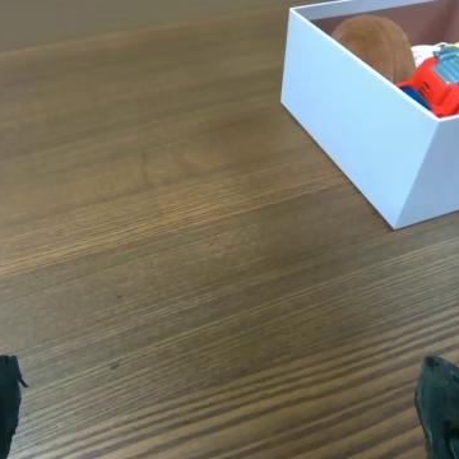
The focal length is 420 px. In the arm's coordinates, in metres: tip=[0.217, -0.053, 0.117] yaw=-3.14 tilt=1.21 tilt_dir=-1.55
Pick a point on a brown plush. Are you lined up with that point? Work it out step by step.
Brown plush: pixel (370, 36)
Going straight down, the gripper lands: below the image
Offset right in the image ≈ 0.114 m
Offset up in the image ≈ 0.291 m
Image right, in the arm's axes = (cos(yaw), sin(yaw)) = (cos(-3.14), sin(-3.14)) = (-1.000, -0.002)
Image up, in the arm's axes = (-sin(yaw), cos(yaw)) = (0.002, -1.000)
Move = offset right × image right + offset up × image up = 0.114 × (-1.000, -0.002) + 0.291 × (0.002, -1.000) = (-0.113, -0.291) m
Goal = tip + move = (0.217, -0.053) + (-0.113, -0.291) = (0.104, -0.344) m
Distance to move = √((-0.113)² + (-0.291)²) = 0.312 m
Lined up (within 0.02 m)? 0.312 ≥ 0.02, so no
